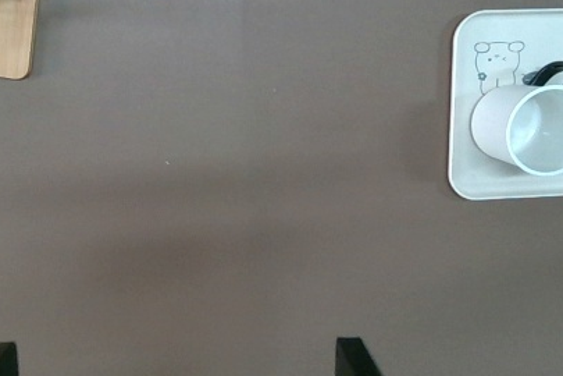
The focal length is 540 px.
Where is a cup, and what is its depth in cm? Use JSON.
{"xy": [533, 124], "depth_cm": 63.5}
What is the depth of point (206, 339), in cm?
65.8
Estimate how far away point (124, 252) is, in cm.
63.5
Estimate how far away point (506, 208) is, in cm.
65.2
